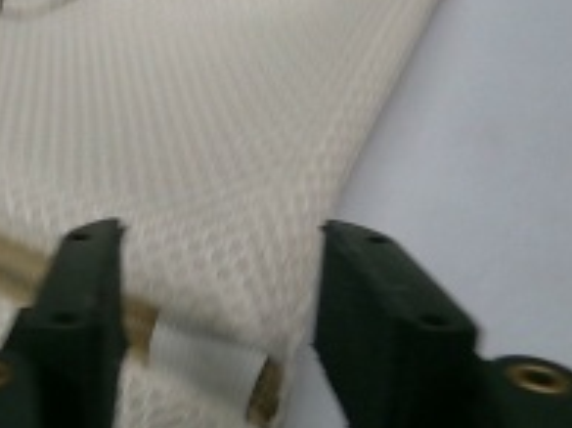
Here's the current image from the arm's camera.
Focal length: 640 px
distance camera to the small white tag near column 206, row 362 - 0.119 meters
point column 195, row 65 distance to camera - 0.201 meters
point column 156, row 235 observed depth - 0.134 meters
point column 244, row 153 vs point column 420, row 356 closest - point column 420, row 356
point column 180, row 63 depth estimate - 0.203 meters
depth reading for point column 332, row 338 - 0.098 meters
